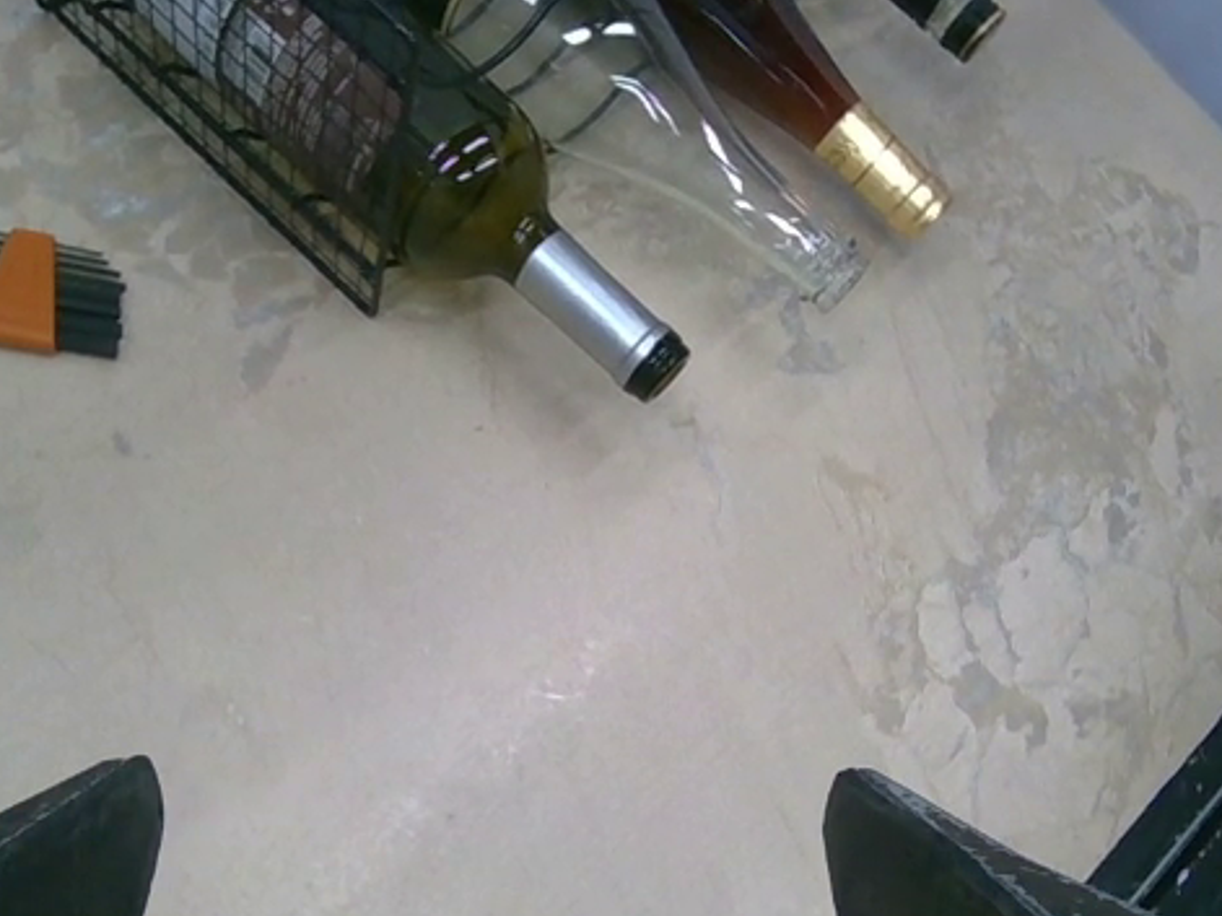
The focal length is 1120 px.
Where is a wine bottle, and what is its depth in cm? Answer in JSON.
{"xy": [390, 123], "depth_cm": 40.6}
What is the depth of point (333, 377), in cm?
44.9
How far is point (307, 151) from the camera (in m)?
0.425
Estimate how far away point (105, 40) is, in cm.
46.9
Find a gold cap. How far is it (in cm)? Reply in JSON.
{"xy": [865, 149], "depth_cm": 50.8}
